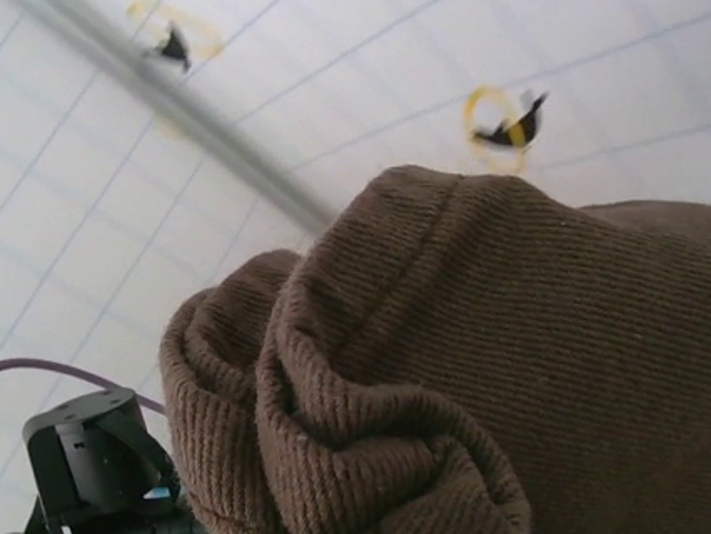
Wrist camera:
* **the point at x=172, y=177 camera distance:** 78 centimeters.
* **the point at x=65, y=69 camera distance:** 71 centimeters.
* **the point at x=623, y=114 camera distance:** 51 centimeters.
